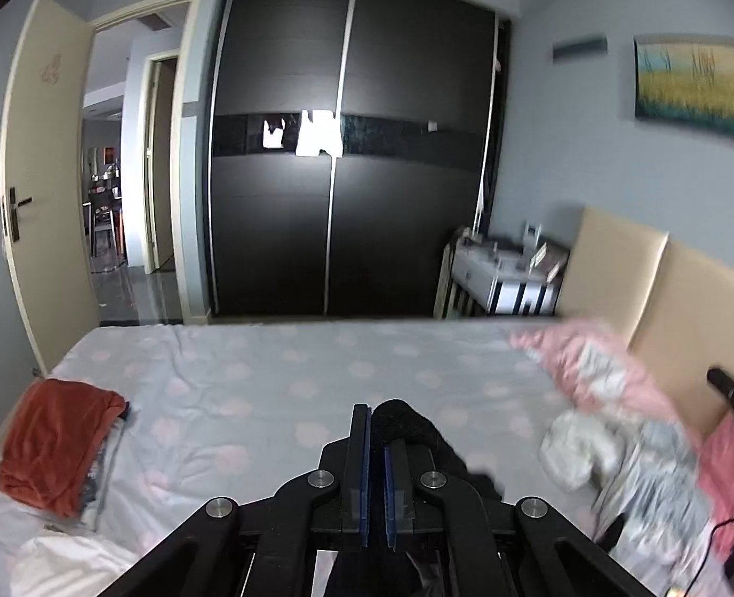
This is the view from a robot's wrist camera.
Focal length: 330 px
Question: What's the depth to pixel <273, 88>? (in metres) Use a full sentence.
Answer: Seen from the camera, pixel <273, 88> lies at a depth of 1.33 m.

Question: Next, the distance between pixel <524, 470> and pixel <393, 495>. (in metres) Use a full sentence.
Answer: From pixel <524, 470> to pixel <393, 495> it is 0.68 m.

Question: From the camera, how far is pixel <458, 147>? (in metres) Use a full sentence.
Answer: The depth of pixel <458, 147> is 1.61 m.

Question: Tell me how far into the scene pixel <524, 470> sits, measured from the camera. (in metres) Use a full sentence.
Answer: Pixel <524, 470> is at a depth of 0.58 m.

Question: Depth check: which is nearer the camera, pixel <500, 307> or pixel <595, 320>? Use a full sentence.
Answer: Comparing pixel <500, 307> with pixel <595, 320>, the nearer to the camera is pixel <595, 320>.

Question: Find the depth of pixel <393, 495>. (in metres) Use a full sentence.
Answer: Pixel <393, 495> appears at a camera distance of 0.07 m.

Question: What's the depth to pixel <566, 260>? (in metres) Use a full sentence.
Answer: The z-distance from the camera to pixel <566, 260> is 1.24 m.

